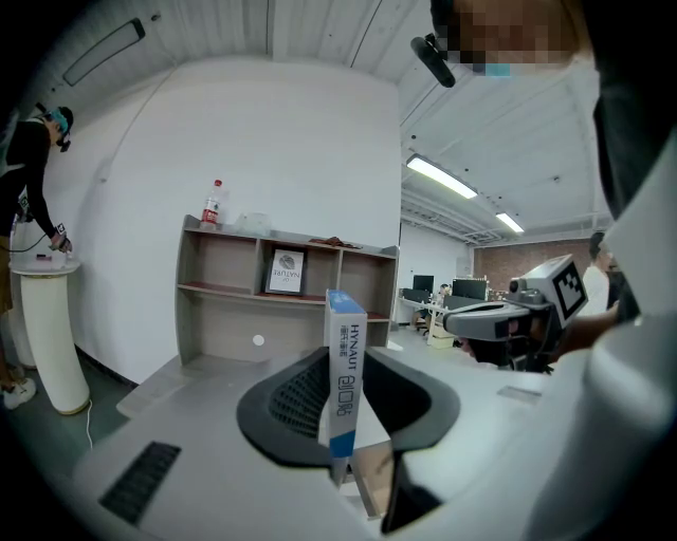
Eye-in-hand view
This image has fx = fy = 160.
Prompt: whether the point at (x=435, y=194) is farther from the viewer than the point at (x=424, y=329)
Answer in JSON.
Response: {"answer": false}

Prompt: whether the point at (x=408, y=317) is farther from the viewer than the point at (x=352, y=149)
Answer in JSON.
Response: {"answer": true}

Prompt: What is the distance between the camera and the point at (x=436, y=219), in metres? No need to be exact. Answer in JSON.
Response: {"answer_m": 3.9}

Prompt: Taking depth into account, what's the distance between the point at (x=490, y=231) and the point at (x=436, y=219), in metres? No need to be exact. Answer in JSON.
Response: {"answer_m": 1.8}

Prompt: From the camera, how far is the point at (x=490, y=231), in metres? No need to be exact. Answer in JSON.
Response: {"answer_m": 3.6}

Prompt: How far are the point at (x=352, y=149) and the point at (x=408, y=317) from each other, in metres? No need to be exact. Answer in JSON.
Response: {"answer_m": 4.3}

Prompt: Let me know the depth of the point at (x=421, y=215). [metres] No need to be exact. Answer in JSON.
Response: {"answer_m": 4.0}

